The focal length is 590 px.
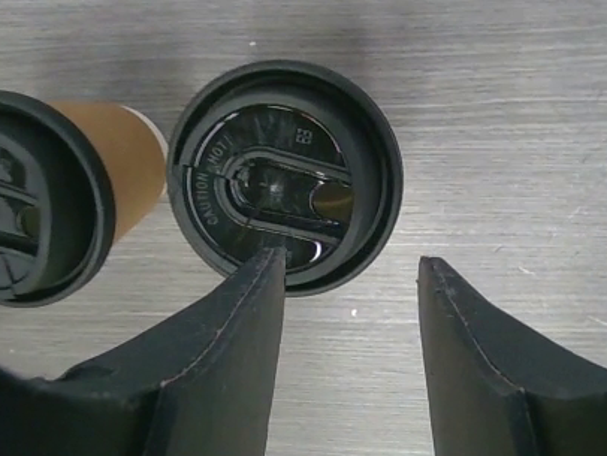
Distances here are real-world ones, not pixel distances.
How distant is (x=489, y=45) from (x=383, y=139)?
0.10 m

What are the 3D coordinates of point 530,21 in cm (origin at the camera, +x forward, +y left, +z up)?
(26.3, -10.7, 9.7)

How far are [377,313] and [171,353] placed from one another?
250 millimetres

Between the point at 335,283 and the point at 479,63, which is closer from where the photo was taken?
the point at 335,283

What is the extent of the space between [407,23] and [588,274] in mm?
159

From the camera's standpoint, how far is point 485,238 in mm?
299

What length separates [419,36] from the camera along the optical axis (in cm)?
27.6

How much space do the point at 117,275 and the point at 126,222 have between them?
0.10m

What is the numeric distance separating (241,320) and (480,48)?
22.1 centimetres

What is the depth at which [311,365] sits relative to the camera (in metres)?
0.34

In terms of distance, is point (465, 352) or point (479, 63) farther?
point (479, 63)

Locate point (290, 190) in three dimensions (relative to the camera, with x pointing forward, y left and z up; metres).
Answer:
(0.208, 0.004, 0.013)

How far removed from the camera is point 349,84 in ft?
0.67

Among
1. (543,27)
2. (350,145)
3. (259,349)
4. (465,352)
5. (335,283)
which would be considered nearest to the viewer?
(465,352)

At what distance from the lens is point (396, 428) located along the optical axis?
0.34 meters

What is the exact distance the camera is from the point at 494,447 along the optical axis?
2.69 inches

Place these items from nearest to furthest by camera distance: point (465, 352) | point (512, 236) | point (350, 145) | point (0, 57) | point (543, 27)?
point (465, 352), point (350, 145), point (543, 27), point (512, 236), point (0, 57)

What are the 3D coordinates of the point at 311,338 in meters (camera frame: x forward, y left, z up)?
(0.339, -0.005, -0.063)

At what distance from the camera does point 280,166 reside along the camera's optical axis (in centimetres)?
20.6

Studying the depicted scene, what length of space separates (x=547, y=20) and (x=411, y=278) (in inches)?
5.80

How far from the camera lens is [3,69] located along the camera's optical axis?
329 millimetres

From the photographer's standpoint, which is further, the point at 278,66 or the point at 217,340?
the point at 278,66

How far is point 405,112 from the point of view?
0.29m
